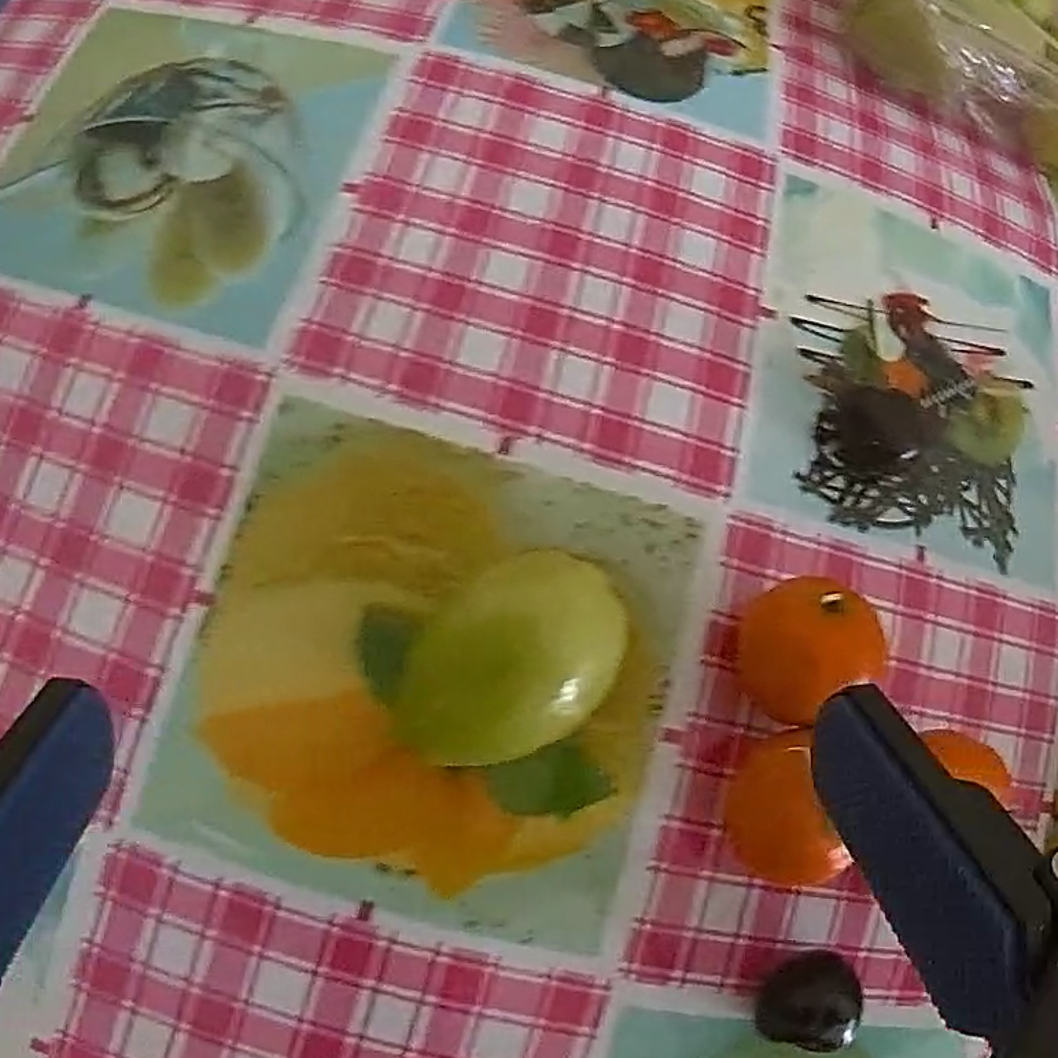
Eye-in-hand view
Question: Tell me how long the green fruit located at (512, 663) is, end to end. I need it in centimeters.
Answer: about 5.3 cm

